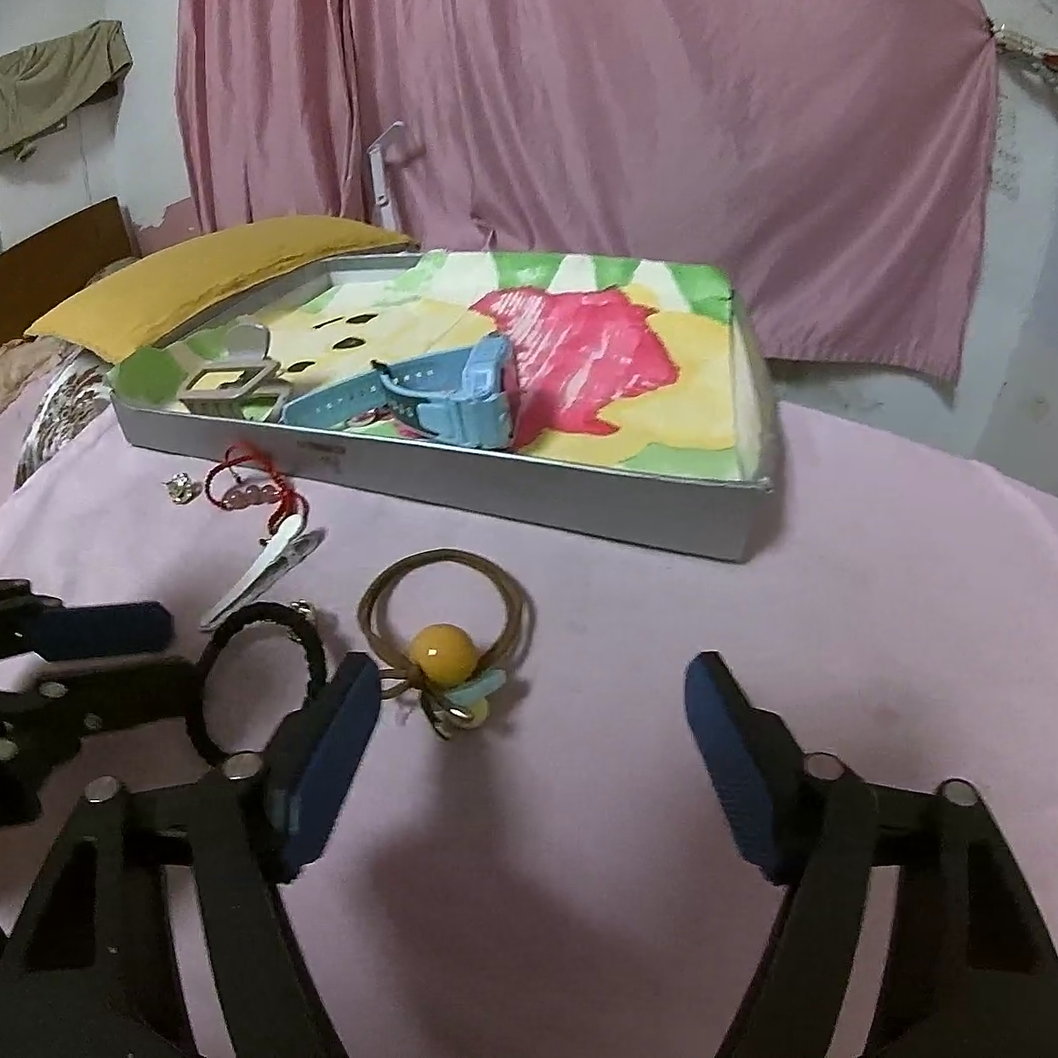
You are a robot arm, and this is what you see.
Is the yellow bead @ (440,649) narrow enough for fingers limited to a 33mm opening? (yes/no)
Yes.
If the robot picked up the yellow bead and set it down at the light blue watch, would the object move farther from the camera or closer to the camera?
farther
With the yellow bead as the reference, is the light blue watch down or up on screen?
up
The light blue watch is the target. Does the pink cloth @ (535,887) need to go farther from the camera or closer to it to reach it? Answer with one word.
farther
